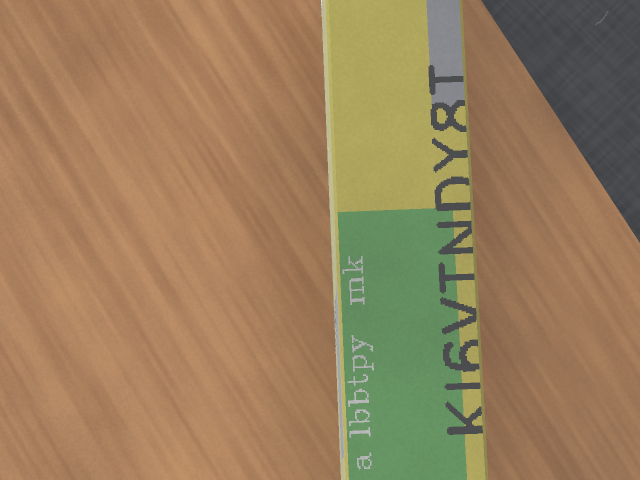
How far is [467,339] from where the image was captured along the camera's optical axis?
0.388m

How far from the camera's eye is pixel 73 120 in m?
0.490

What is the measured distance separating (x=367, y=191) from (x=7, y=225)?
5.56 inches

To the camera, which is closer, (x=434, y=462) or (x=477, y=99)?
(x=434, y=462)

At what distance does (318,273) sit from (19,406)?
0.098 m

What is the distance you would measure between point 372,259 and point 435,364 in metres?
0.030

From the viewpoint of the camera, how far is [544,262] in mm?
483

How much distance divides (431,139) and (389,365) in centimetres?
5.7

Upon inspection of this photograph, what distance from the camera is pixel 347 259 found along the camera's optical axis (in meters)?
0.391

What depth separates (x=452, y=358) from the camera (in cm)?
38.8

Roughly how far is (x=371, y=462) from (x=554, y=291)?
121 mm

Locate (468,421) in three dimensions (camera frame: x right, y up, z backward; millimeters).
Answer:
(36, -44, -385)

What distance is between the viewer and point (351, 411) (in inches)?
15.19

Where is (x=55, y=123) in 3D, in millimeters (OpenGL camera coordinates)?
(-82, 36, -490)

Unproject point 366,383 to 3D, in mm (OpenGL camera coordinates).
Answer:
(11, -35, -387)

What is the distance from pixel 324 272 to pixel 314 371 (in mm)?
30

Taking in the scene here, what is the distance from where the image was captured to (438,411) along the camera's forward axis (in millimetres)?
386

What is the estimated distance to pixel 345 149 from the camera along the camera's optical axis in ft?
1.296

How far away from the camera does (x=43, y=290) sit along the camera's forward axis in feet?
1.582

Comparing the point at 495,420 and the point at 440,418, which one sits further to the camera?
the point at 495,420

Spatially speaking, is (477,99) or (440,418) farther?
(477,99)
